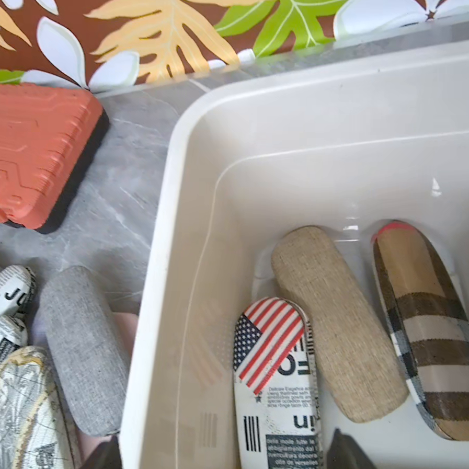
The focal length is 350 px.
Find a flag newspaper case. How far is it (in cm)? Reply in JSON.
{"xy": [279, 409], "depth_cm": 26.5}
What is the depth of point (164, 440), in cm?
17.8
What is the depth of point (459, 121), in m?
0.22
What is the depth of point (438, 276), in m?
0.28
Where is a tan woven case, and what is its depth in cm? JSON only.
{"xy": [333, 322], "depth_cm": 28.6}
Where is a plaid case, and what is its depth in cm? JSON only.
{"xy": [431, 328], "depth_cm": 24.9}
